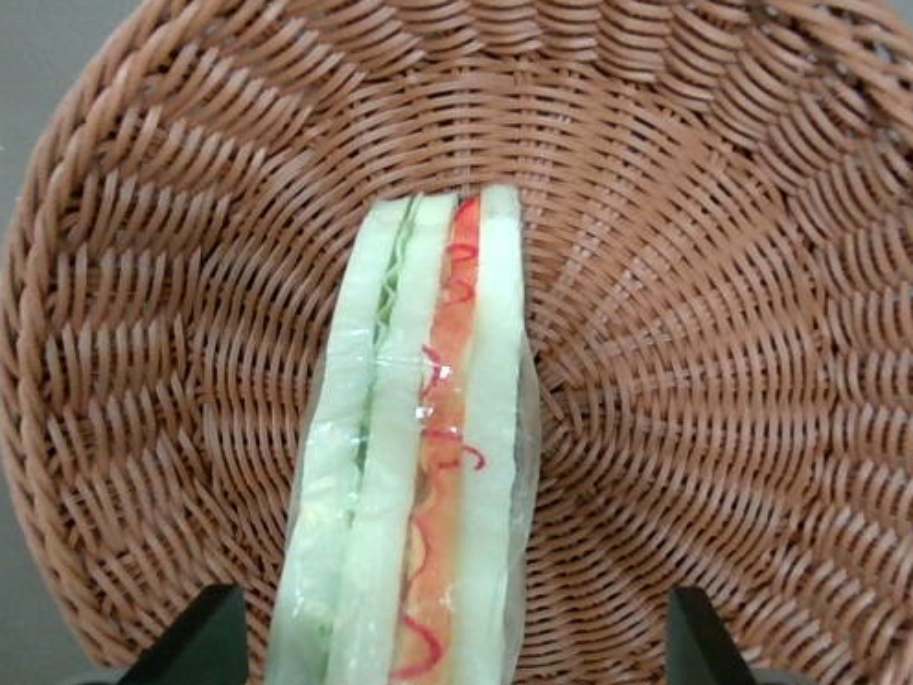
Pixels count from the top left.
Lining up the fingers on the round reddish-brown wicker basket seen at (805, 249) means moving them 4.2 in right and 3.1 in up.
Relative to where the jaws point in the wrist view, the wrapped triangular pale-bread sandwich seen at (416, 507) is 0.9 in up.
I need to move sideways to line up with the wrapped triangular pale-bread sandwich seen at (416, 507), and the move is 0.4 in left.
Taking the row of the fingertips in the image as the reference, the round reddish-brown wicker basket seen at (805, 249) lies above it.
